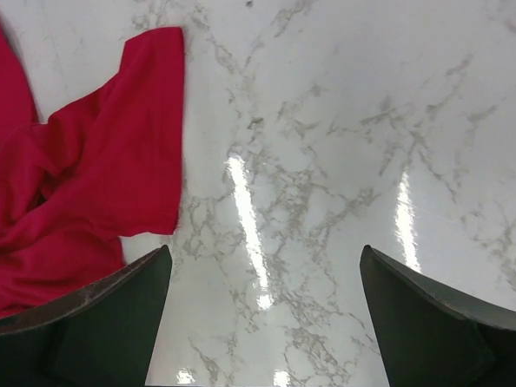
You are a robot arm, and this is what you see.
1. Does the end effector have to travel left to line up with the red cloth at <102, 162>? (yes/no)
Yes
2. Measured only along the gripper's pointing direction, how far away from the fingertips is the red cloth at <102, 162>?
4.9 inches
